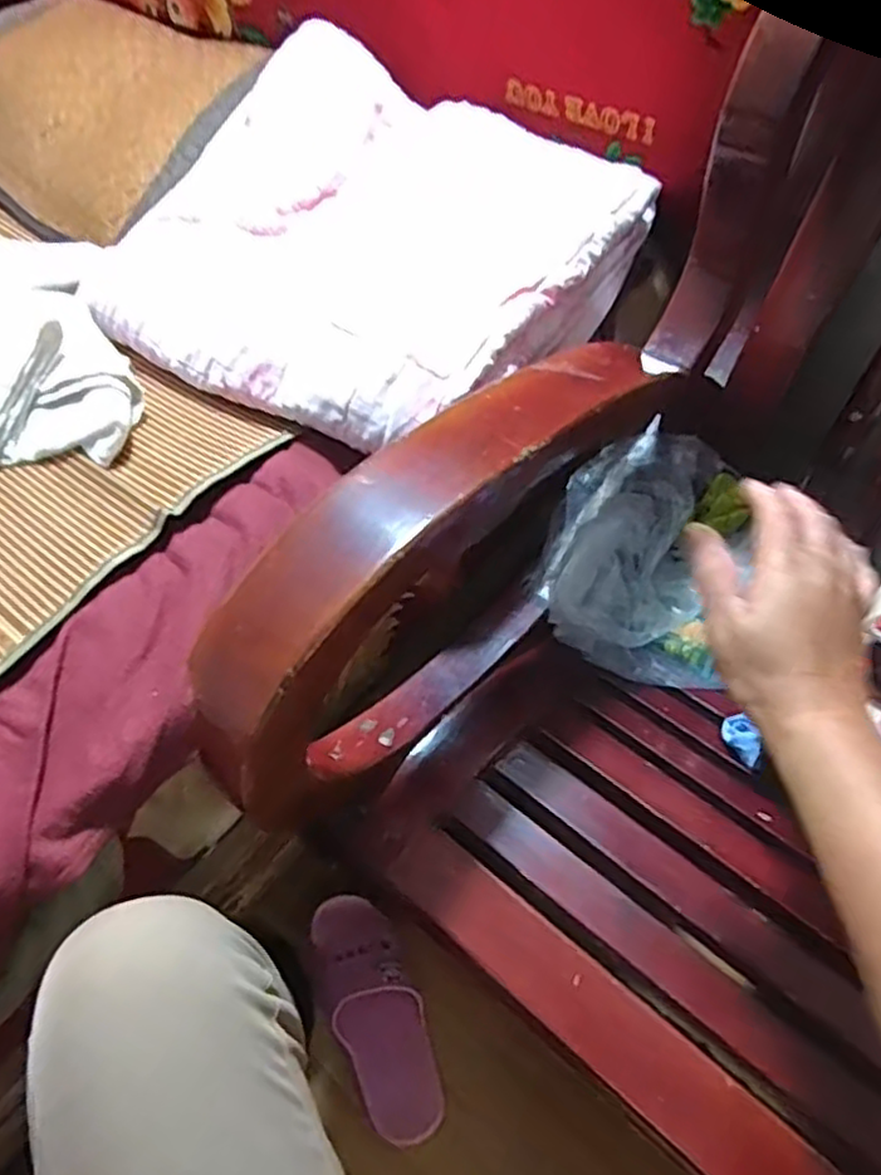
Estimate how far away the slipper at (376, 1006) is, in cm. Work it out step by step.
Opposite edges: (327, 900), (425, 1140)
True span parallel to the image plane ≈ 26.1 cm
Span in pixels = √((425 − 327)² + (1140 − 900)²) = 259 px
Focal length ≈ 760 px
Depth = focal length × true span ÷ span in pixels = 760 × 26.1 ÷ 259 = 76.6 cm
